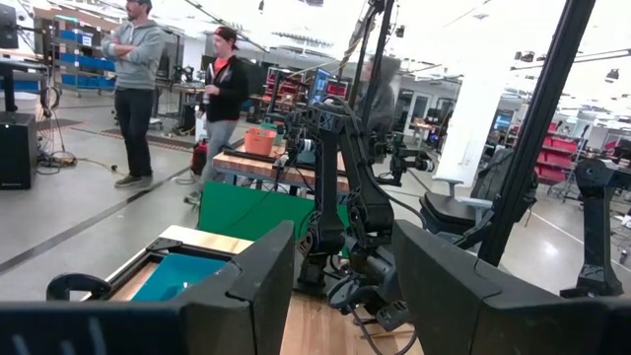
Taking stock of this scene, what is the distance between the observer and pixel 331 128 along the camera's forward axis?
65.1cm

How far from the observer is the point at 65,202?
9.120ft

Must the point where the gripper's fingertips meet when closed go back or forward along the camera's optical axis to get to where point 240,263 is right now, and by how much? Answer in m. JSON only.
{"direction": "back", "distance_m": 0.037}

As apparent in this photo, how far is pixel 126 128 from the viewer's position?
3150 millimetres

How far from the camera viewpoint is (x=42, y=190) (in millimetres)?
2903

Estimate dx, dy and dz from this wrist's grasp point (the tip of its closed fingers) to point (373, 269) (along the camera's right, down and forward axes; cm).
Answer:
(8.3, 13.0, 42.2)

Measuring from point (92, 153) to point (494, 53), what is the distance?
5320mm

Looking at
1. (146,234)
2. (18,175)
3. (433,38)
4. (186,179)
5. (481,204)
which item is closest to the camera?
(481,204)

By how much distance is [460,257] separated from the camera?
7.6 cm

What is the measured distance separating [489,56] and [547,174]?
8.549 feet

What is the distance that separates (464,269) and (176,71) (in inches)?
232.15

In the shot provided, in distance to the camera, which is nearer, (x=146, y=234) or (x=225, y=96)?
(x=146, y=234)

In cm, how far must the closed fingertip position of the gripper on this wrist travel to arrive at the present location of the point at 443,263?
4.1

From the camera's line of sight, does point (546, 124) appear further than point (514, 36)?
No

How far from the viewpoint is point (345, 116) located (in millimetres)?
641

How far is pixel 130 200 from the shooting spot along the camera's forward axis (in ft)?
9.952

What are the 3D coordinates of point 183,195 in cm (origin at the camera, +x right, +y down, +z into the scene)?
(-142.6, 16.8, 340.0)

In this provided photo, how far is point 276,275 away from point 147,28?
3.540 metres

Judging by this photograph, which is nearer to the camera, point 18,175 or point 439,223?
point 439,223

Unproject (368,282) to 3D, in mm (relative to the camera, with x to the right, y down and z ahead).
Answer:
(92, 186, 578)

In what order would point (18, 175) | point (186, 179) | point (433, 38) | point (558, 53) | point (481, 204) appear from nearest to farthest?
point (558, 53) < point (481, 204) < point (18, 175) < point (186, 179) < point (433, 38)

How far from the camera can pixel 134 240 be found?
2421 mm

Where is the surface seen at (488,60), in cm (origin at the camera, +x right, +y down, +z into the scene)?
(216.7, -151.3, 401.3)

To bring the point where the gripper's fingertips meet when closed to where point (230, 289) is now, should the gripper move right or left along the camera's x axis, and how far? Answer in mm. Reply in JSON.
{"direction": "left", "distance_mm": 27}

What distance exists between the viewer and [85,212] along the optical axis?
2676mm

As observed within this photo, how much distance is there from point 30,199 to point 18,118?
78.1 cm

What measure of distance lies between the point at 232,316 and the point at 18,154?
378.5cm
